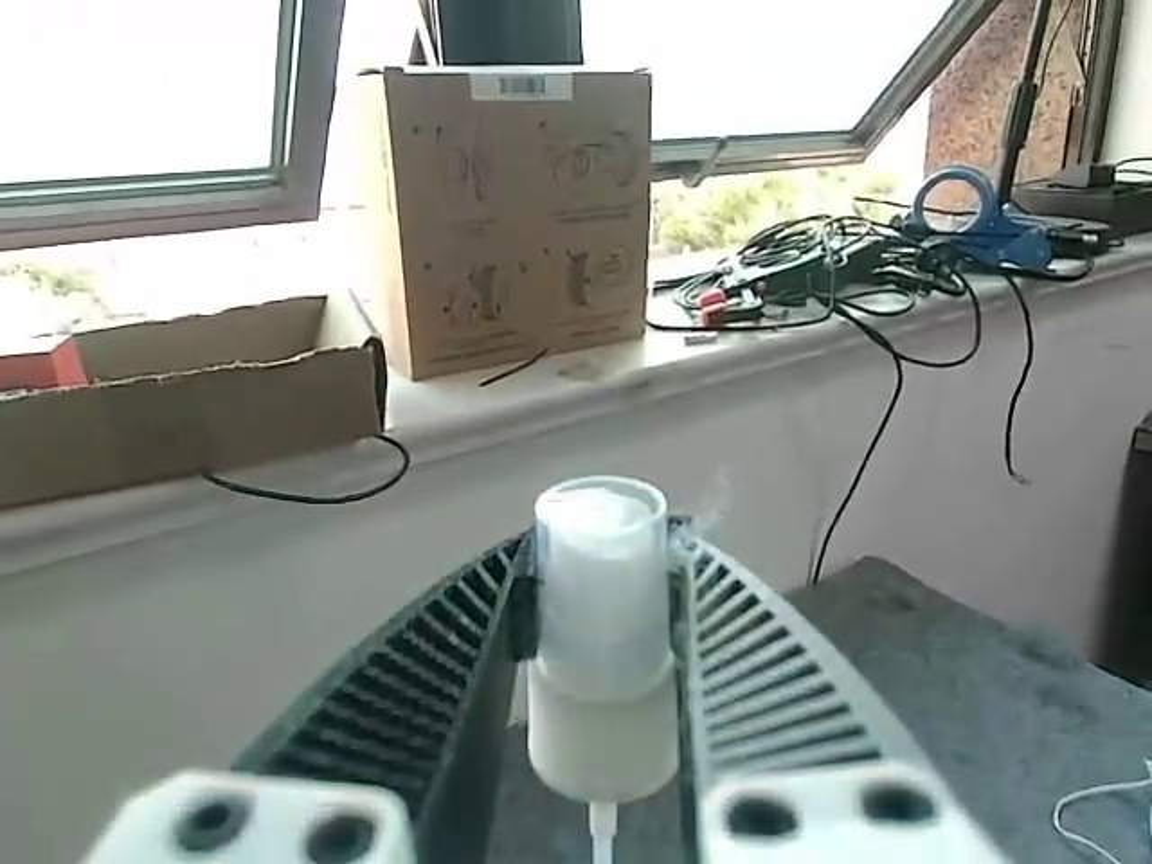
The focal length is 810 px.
Measured from the camera, the carton at column 504, row 218 is 514 millimetres away.
Measured across, the carton at column 504, row 218 comes to 191 millimetres.
